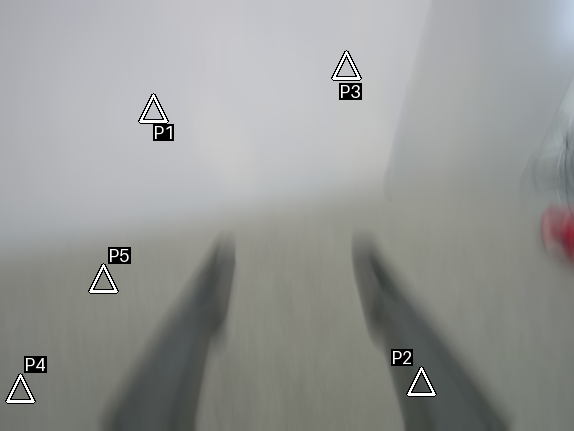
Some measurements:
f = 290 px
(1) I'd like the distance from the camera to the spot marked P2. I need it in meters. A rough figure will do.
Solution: 0.06
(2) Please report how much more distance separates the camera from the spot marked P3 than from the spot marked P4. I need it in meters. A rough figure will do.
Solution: 0.36
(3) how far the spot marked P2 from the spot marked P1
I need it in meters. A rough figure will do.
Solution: 0.43
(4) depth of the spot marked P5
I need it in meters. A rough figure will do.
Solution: 0.23
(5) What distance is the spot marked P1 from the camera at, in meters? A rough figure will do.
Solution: 0.40
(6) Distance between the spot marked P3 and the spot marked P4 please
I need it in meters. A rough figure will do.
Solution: 0.57
